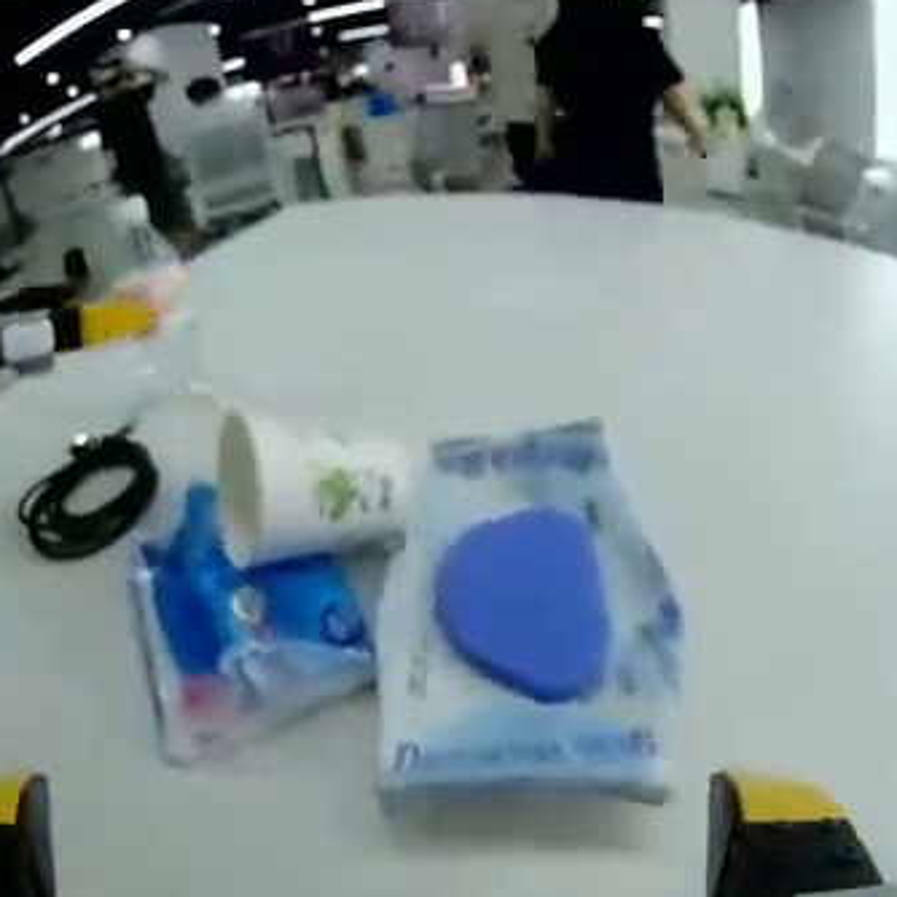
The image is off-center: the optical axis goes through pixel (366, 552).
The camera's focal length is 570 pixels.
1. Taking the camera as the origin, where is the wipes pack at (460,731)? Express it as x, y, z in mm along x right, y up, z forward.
(31, -70, 194)
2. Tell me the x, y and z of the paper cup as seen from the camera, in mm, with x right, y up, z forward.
(-31, 18, 240)
